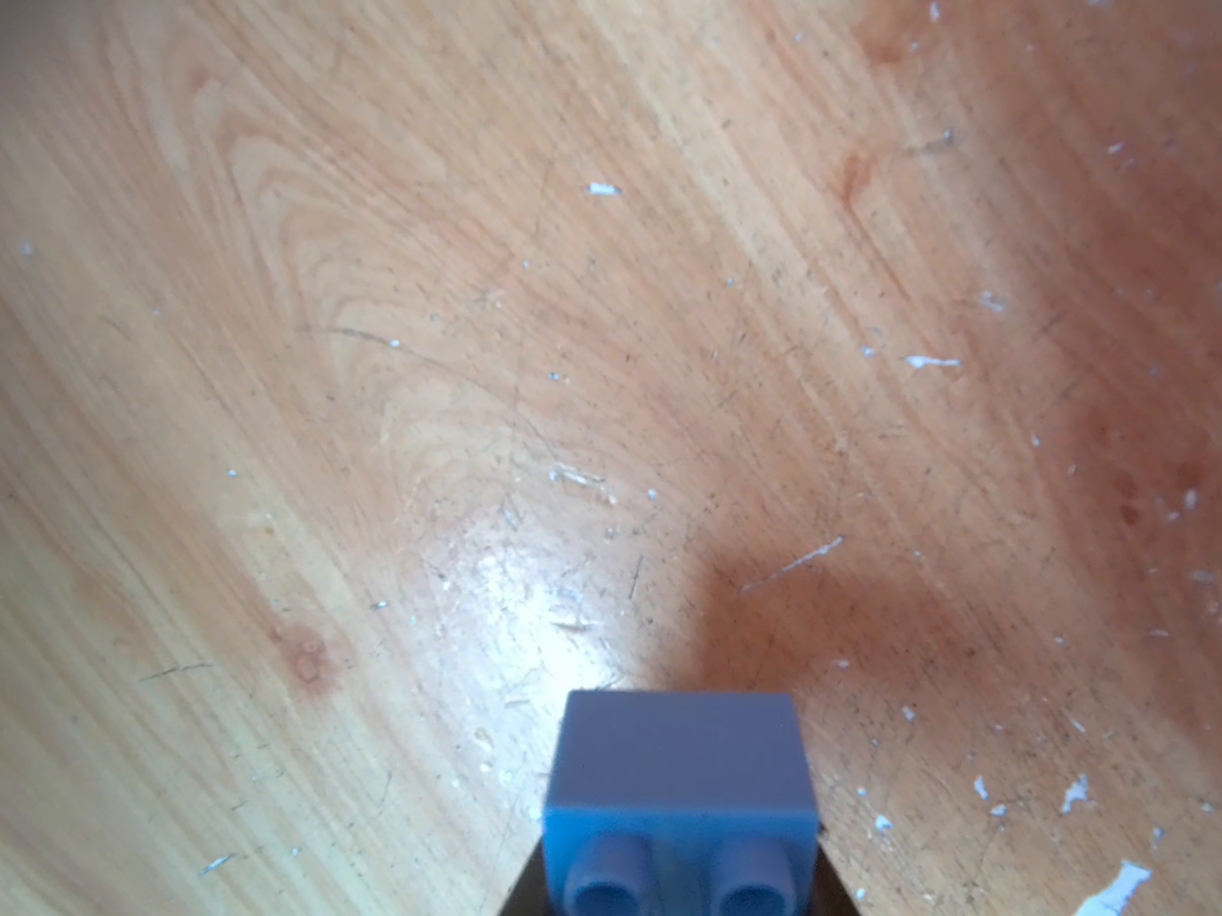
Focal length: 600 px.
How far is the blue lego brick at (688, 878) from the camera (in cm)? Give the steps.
Actual size ≈ 3.3 cm
Opposite edges: (547, 878), (811, 878)
Size in the image = 811 - 547 = 264 px
Depth = focal length × actual size / size in the image = 600 × 3.3 / 264 = 7.5 cm
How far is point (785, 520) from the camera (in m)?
0.114
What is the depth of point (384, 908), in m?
0.136
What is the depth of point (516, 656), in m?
0.123
